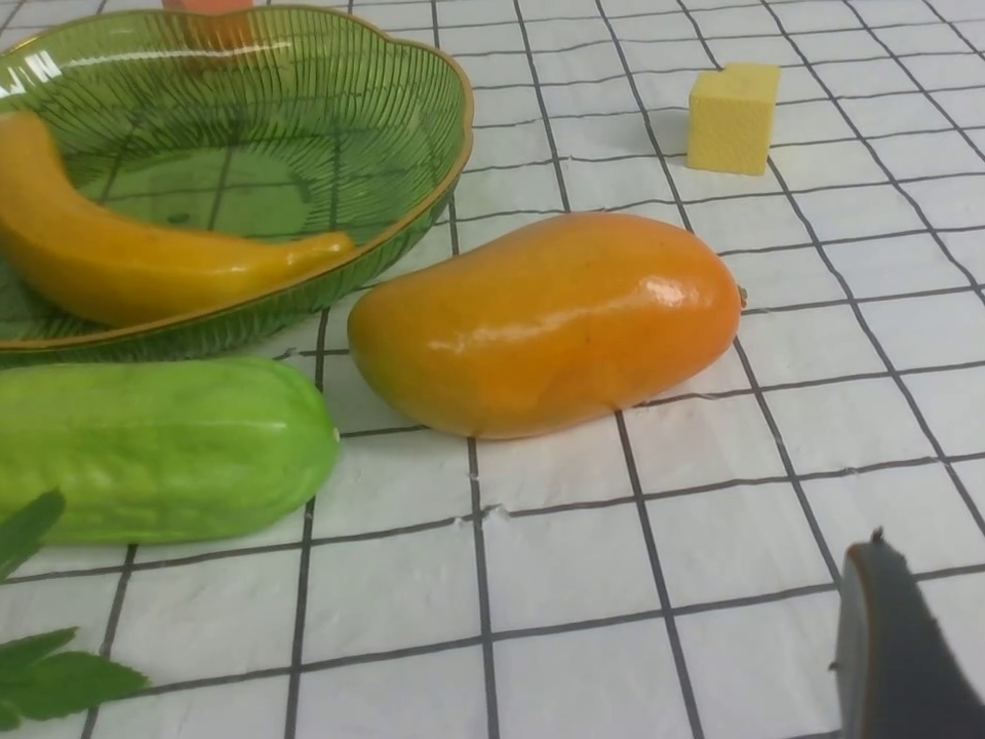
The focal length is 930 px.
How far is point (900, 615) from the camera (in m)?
0.091
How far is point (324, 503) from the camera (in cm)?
27.5
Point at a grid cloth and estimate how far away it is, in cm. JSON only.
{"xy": [978, 386], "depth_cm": 31.4}
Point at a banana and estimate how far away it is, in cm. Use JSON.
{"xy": [125, 273], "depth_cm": 31.1}
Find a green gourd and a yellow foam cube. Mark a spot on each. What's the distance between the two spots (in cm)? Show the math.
Green gourd: at (180, 448), depth ≈ 23.8 cm
Yellow foam cube: at (732, 95), depth ≈ 39.7 cm
Difference in the image plane ≈ 21.3 cm
Depth difference = 39.7 - 23.8 = 15.9 cm
Straight-line distance = √(difference in the image plane² + depth difference²) = √(21.3² + 15.9²) = 26.6 cm
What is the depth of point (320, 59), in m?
0.446
